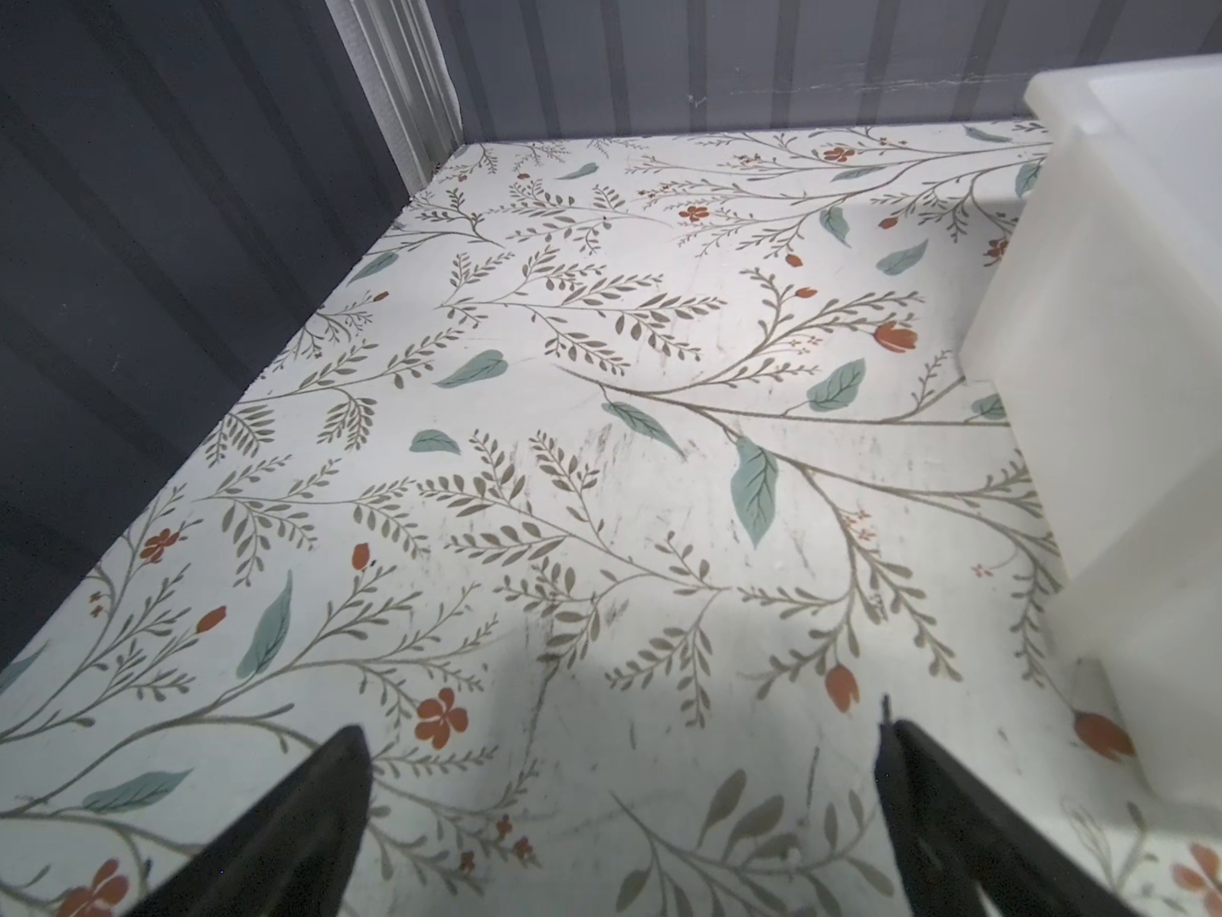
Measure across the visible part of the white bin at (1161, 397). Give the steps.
Physical size ≈ 16.9 cm
Edges: (1159, 61), (1159, 794)
Apparent size = 794 − 61 = 733 px
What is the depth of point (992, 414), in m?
0.17
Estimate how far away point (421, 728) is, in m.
0.14
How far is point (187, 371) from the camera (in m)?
0.27
